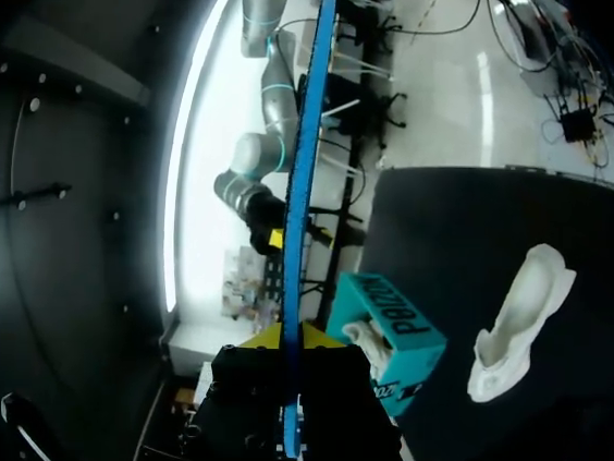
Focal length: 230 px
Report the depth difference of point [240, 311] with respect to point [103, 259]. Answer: approximately 1.36 meters
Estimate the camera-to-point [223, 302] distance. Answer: approximately 3.43 meters
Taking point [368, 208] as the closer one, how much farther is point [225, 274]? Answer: approximately 0.63 meters
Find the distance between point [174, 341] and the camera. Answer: approximately 3.06 meters
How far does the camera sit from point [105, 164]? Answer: approximately 1.92 meters
